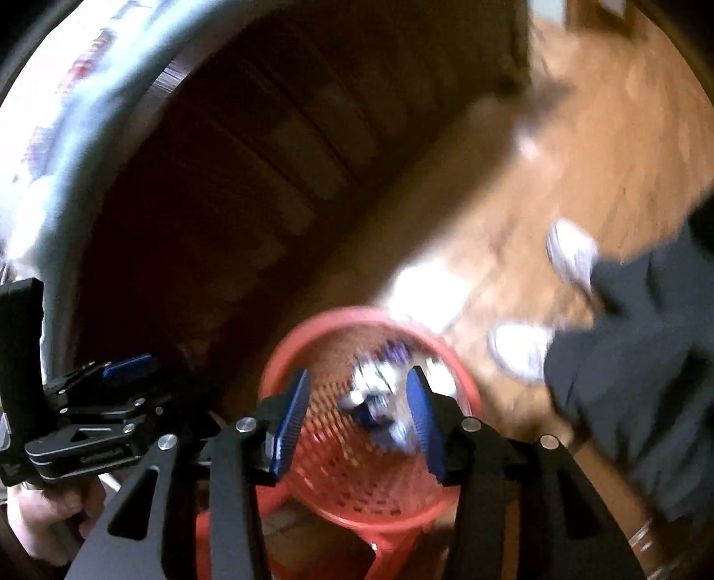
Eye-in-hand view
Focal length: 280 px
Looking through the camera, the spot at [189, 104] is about 7 inches away.
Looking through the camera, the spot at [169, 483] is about 2 inches away.
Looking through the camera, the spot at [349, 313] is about 12 inches away.
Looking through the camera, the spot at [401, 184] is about 22 inches away.
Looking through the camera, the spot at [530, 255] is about 18 inches away.
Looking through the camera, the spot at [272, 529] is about 20 inches away.
